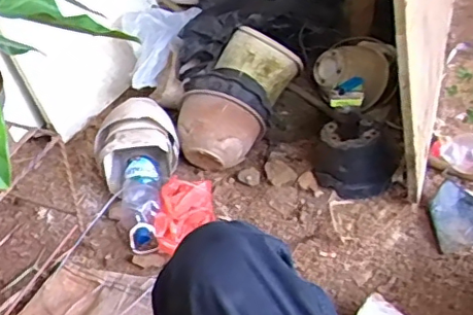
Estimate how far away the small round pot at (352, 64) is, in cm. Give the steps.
Endpoints: (312, 73), (390, 73)
True size ~ 19.4 cm
Apparent size = 390 - 312 = 78 px
Focal length ~ 580 px
Distance = focal length * true size / apparent size = 580 * 19.4 / 78 = 144.3 cm
